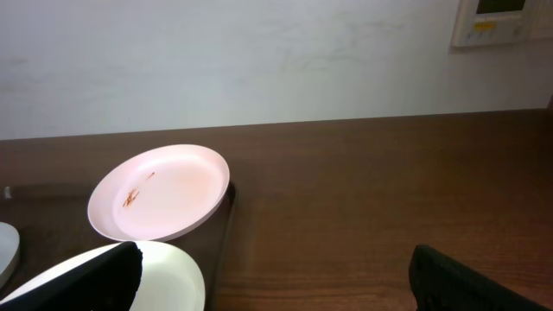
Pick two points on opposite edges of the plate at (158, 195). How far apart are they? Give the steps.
True span: about 18.1 cm
Edges: (92, 193), (224, 193)
Apparent span = 224 - 92 = 132 px
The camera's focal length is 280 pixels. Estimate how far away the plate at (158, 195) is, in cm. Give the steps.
Depth = focal length * true span / apparent span = 280 * 18.1 / 132 = 38.4 cm
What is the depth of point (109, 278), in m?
0.078
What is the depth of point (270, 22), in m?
0.530
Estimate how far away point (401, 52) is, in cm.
55.4
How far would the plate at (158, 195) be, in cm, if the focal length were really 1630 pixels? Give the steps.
Depth = focal length * true span / apparent span = 1630 * 18.1 / 132 = 223.5 cm
